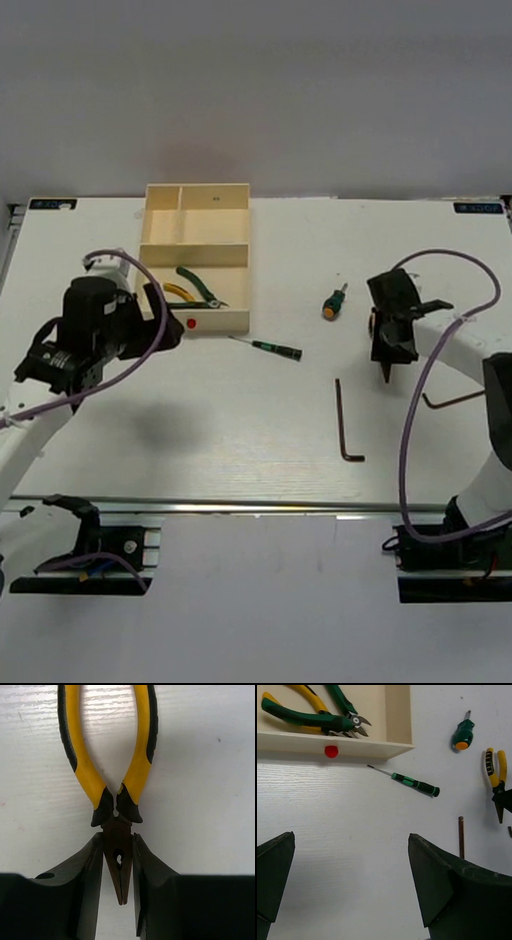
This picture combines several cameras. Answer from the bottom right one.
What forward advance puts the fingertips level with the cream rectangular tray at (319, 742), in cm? The cream rectangular tray at (319, 742) is 15 centimetres ahead.
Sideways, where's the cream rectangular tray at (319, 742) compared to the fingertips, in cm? My estimate is 4 centimetres to the left.
